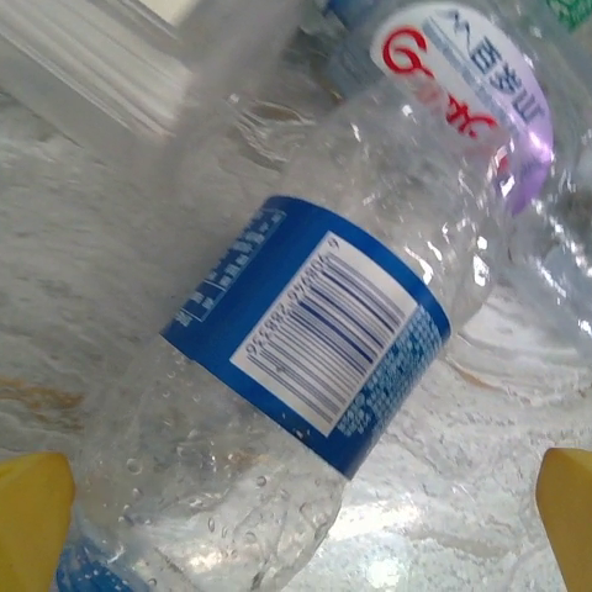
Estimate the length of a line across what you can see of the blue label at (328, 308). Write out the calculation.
Physical span ≈ 4.1 cm
Edges: (255, 406), (378, 243)
Span in the image = sqrt((378 - 255)^2 + (406 - 243)^2) = 204 px
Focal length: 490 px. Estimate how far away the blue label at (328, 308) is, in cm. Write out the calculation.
Distance from the camera = focal length * physical span / span in the image = 490 * 4.1 / 204 = 9.8 cm
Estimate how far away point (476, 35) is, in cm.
12.1
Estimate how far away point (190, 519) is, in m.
0.095
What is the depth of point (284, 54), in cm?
15.7
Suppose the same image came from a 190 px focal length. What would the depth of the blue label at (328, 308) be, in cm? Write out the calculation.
Distance from the camera = focal length * physical span / span in the image = 190 * 4.1 / 204 = 3.8 cm
